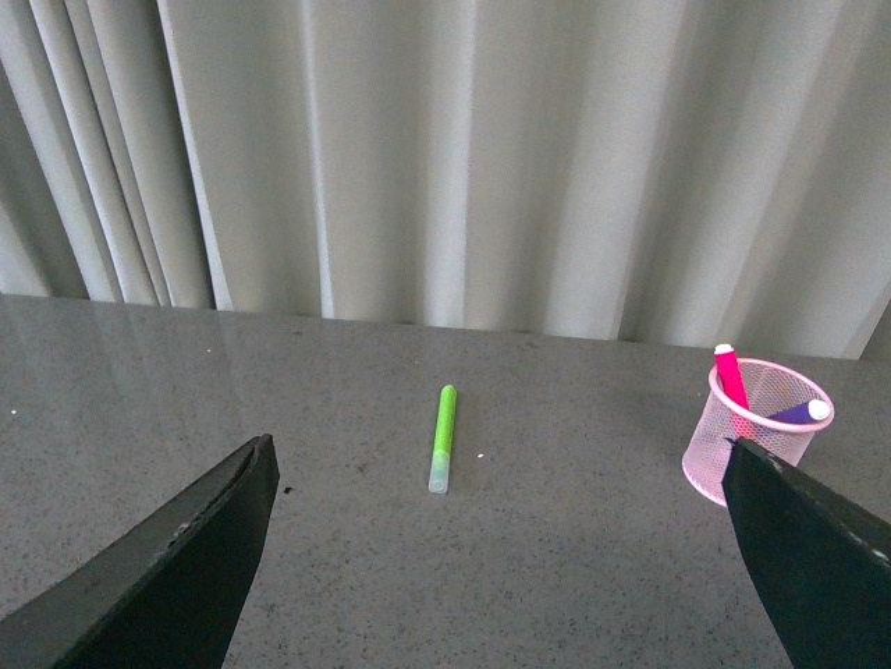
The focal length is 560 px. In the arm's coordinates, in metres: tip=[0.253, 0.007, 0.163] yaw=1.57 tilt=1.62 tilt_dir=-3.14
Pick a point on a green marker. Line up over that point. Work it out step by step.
Green marker: pixel (443, 439)
Where the gripper would land: below the image
Offset right in the image ≈ -0.003 m
Offset up in the image ≈ 0.321 m
Image right, in the arm's axes = (cos(yaw), sin(yaw)) = (cos(1.57), sin(1.57)) = (0.001, 1.000)
Image up, in the arm's axes = (-sin(yaw), cos(yaw)) = (-1.000, 0.001)
Move = offset right × image right + offset up × image up = -0.003 × (0.001, 1.000) + 0.321 × (-1.000, 0.001) = (-0.321, -0.003) m
Goal = tip + move = (0.253, 0.007) + (-0.321, -0.003) = (-0.068, 0.004) m
Length of the move = √((-0.321)² + (-0.003)²) = 0.321 m
Lined up before the move (within 0.02 m)? 0.321 ≥ 0.02, so no
